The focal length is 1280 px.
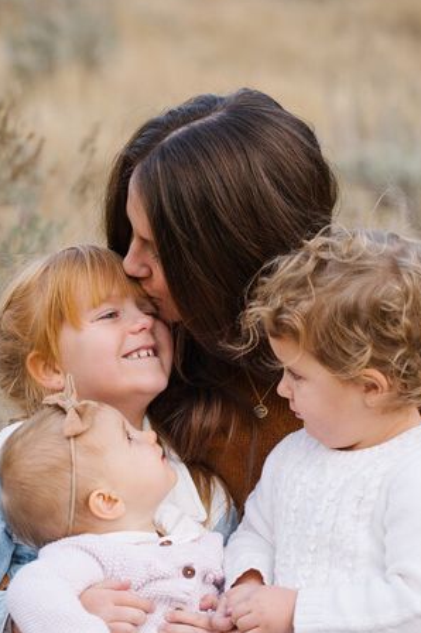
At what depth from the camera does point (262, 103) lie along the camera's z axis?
2.60m

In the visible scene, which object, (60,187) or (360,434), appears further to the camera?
(60,187)

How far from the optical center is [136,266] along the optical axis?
8.38ft

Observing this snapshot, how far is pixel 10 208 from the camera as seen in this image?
5028mm

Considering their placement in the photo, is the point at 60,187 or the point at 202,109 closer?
the point at 202,109

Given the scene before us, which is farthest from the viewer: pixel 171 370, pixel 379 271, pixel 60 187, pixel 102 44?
pixel 102 44

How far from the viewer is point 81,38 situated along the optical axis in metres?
12.2

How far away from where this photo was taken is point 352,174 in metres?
8.00

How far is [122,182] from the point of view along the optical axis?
269 cm

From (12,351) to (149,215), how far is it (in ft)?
1.26

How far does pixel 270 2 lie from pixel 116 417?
16611 millimetres

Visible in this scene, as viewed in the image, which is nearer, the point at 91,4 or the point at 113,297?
the point at 113,297

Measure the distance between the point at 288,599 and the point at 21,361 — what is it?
0.75 meters

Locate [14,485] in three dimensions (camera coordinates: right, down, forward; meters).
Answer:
(-0.35, 0.30, 2.26)

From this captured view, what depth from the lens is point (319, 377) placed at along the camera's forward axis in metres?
2.23

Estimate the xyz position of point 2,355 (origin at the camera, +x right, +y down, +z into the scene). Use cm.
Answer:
(-42, 8, 257)

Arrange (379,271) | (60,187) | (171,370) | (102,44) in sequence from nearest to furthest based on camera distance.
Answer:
(379,271) → (171,370) → (60,187) → (102,44)

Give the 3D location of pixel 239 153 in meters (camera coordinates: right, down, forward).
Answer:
(0.06, -0.31, 2.48)

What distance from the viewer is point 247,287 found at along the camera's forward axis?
2.50 m

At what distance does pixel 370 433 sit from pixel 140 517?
447 millimetres

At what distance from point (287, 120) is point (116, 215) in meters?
0.43

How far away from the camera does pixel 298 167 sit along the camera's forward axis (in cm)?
253

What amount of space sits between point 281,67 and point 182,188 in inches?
448
